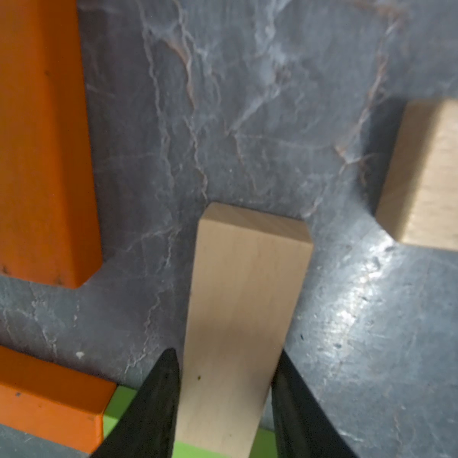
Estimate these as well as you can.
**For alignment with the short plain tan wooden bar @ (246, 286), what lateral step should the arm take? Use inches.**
right by 0.2 inches

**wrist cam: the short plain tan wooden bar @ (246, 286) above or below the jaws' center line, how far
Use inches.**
up by 1.6 inches

